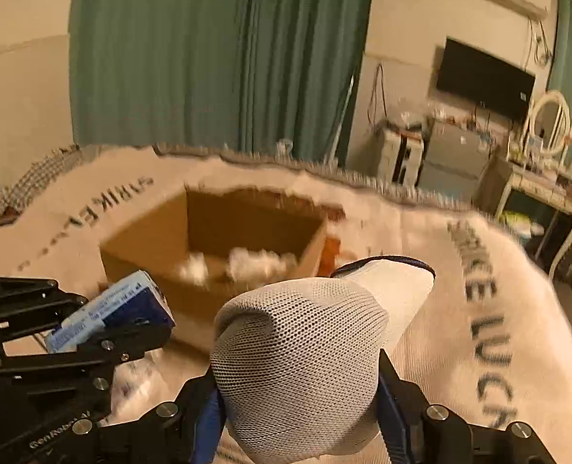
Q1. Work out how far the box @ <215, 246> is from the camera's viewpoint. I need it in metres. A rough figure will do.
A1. Approx. 0.46m.

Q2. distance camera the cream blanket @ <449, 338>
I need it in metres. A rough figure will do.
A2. Approx. 0.29m.

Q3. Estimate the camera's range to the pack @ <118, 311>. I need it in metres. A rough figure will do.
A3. Approx. 0.13m.

